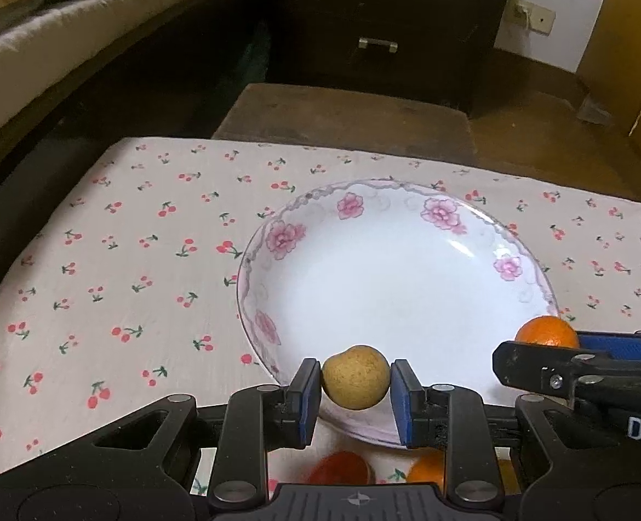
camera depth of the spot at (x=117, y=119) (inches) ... 15.0
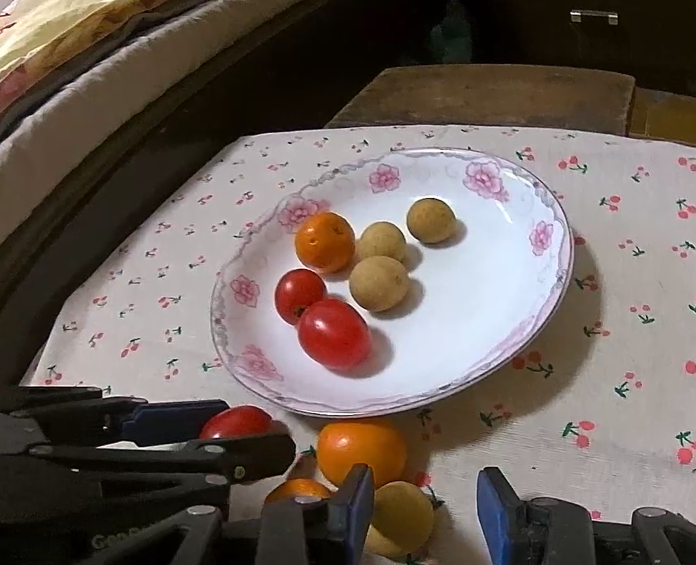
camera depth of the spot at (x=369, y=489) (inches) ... 4.7
